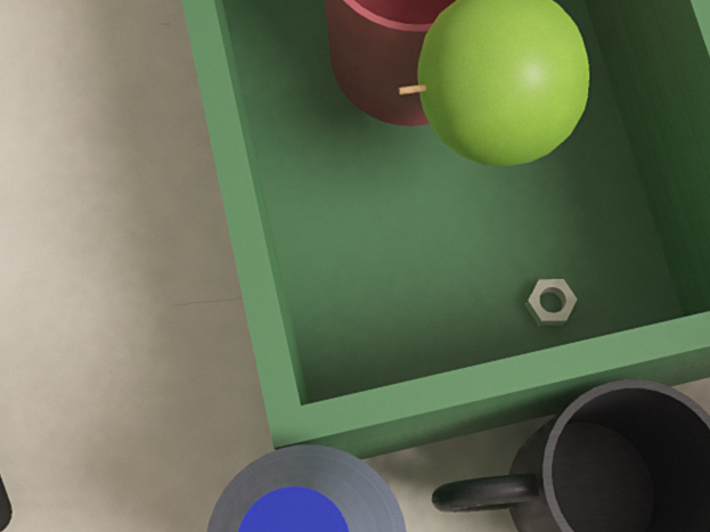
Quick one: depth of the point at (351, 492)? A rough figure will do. It's roughly 0.33 m from the lens.
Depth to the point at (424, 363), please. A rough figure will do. Maybe 0.49 m.
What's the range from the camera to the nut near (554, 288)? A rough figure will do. Estimated at 0.49 m.
